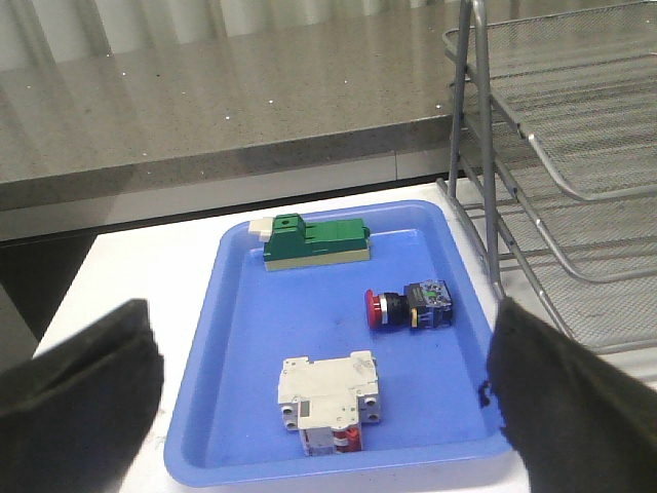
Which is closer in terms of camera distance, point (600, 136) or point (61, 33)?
point (600, 136)

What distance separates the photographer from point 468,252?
551mm

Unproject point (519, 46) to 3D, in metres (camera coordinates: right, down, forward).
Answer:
(0.227, -0.211, 0.605)

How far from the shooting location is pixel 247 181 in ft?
2.20

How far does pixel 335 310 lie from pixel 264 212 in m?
0.23

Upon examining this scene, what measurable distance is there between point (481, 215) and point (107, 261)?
462 mm

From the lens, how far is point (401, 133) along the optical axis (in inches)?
25.38

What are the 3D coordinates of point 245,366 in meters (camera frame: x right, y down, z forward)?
(-0.076, 0.129, 0.458)

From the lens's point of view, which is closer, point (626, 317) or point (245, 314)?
point (626, 317)

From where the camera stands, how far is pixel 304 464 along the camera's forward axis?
0.34 meters

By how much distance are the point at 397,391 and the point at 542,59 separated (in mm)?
403

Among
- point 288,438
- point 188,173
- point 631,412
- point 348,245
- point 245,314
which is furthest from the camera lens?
point 188,173

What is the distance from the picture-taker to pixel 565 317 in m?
0.46

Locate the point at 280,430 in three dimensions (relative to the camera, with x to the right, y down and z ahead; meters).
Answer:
(-0.038, 0.163, 0.398)

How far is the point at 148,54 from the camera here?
1.12m

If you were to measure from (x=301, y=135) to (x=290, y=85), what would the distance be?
0.20 meters

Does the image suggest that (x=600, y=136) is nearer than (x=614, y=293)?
Yes

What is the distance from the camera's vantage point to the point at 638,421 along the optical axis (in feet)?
0.21

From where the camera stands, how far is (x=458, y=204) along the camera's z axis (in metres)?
0.60

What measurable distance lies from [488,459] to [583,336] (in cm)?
15.4

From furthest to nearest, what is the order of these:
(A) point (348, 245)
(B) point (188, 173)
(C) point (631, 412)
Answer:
(B) point (188, 173) → (A) point (348, 245) → (C) point (631, 412)

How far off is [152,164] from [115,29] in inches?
26.58

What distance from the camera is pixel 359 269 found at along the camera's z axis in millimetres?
550
